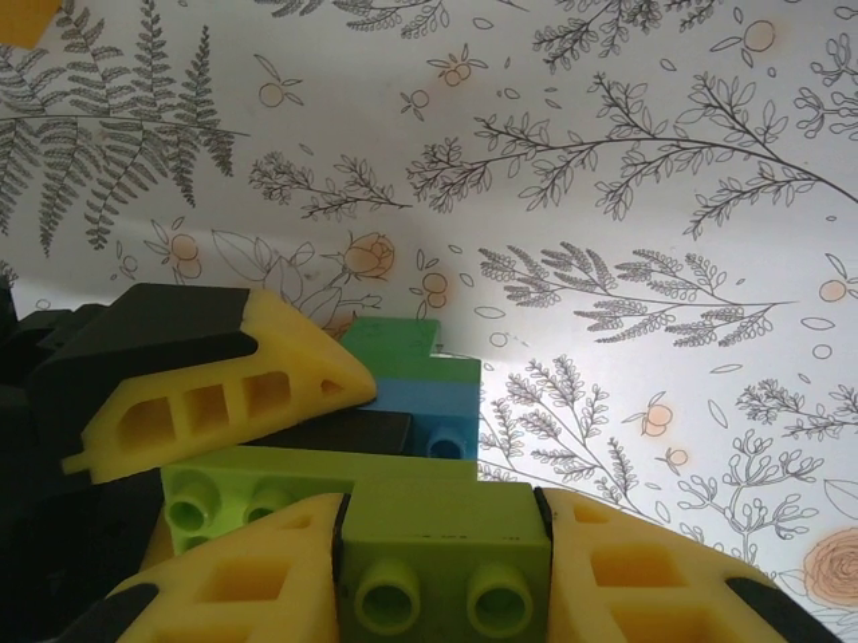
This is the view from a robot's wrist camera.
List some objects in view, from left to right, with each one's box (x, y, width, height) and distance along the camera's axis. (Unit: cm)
1. green toy block: [341, 316, 99, 43]; 17.9 cm
2. green toy block: [355, 354, 126, 30]; 15.2 cm
3. blue toy block: [363, 379, 117, 80]; 12.6 cm

